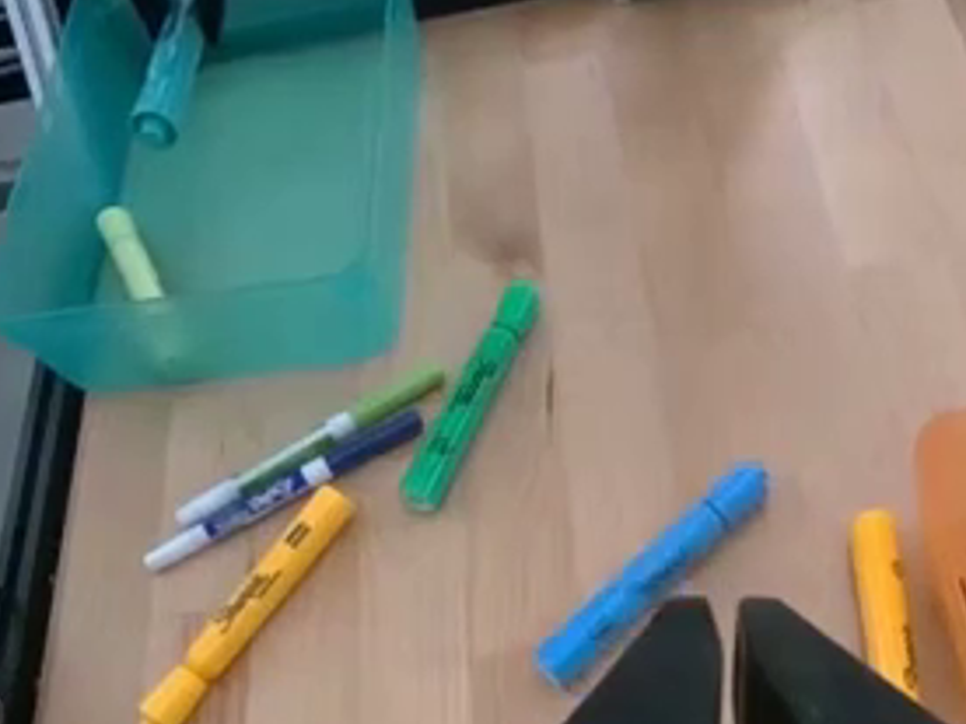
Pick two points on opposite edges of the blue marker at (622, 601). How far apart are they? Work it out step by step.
Actual span ≈ 12.3 cm
Opposite edges: (545, 674), (764, 469)
Span in pixels = √((764 - 545)² + (674 - 469)²) = 300 px
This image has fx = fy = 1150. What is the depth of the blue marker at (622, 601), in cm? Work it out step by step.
Depth = focal length × actual span / span in pixels = 1150 × 12.3 / 300 = 47.1 cm
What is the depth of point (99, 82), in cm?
64.3
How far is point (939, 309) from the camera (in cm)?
51.9
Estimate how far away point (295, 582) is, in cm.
48.9
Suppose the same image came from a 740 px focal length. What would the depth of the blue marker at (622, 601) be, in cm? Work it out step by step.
Depth = focal length × actual span / span in pixels = 740 × 12.3 / 300 = 30.3 cm
